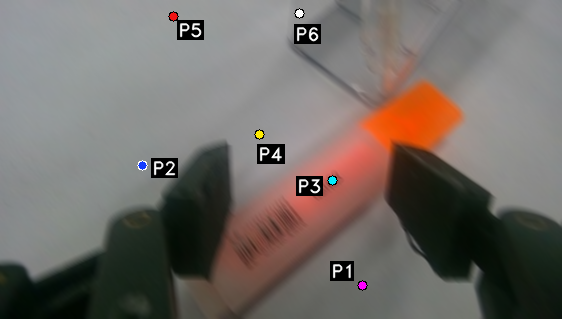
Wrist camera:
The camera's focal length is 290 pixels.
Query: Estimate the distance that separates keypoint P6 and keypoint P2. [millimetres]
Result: 106
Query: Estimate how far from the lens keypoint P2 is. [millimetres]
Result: 116
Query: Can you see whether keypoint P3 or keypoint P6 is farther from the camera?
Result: keypoint P6
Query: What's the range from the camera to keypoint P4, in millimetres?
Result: 125
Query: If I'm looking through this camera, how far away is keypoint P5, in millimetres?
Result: 151
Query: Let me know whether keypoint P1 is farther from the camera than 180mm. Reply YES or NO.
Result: NO.
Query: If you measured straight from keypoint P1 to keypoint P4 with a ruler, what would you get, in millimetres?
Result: 71
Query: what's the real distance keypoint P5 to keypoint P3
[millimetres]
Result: 122
